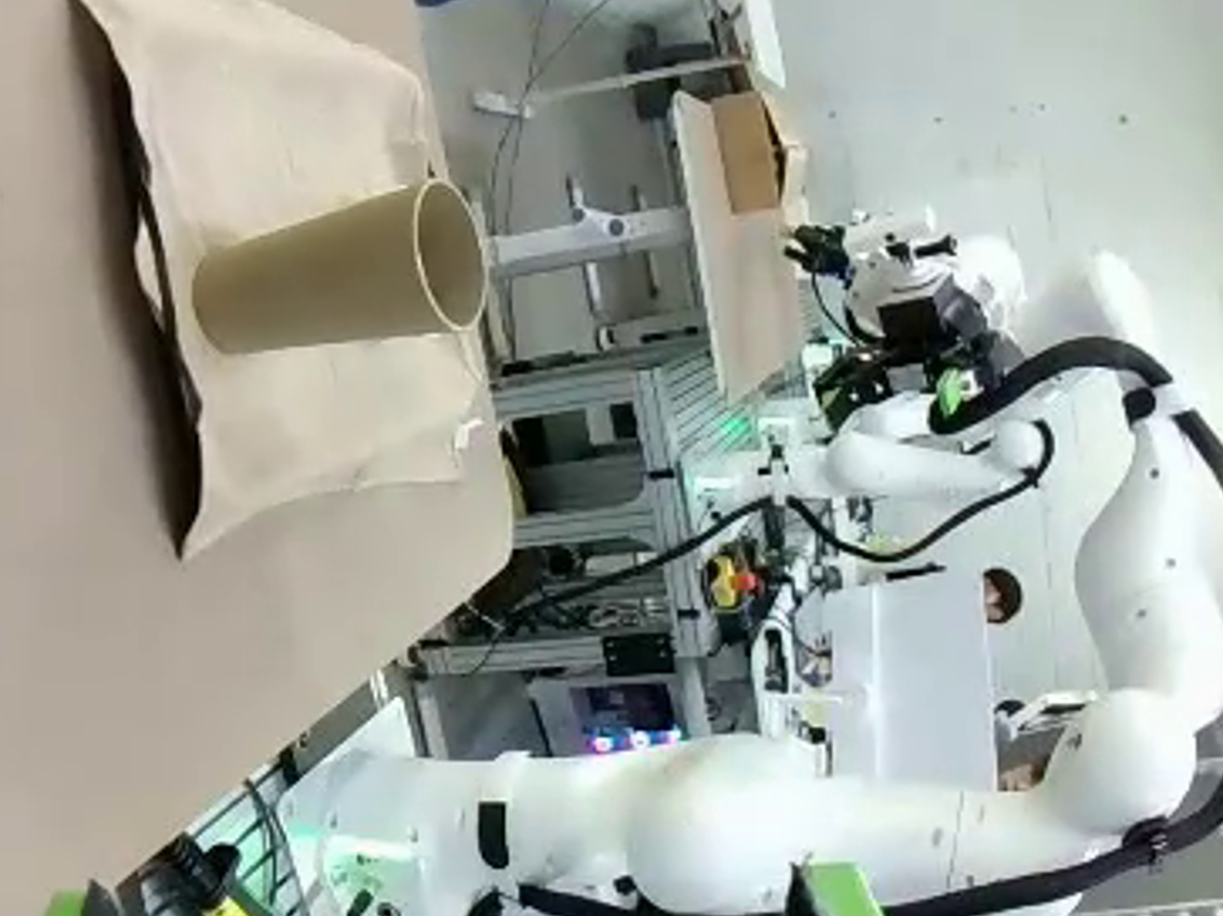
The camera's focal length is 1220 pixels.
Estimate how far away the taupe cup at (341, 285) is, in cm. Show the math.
Actual span ≈ 7.3 cm
Edges: (320, 217), (359, 339)
Span in pixels = √((359 − 320)² + (339 − 217)²) = 128 px
Distance from the camera = focal length × actual span ÷ span in pixels = 1220 × 7.3 ÷ 128 = 69.6 cm
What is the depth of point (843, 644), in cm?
257.4
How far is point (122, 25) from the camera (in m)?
0.622
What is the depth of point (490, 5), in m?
3.644
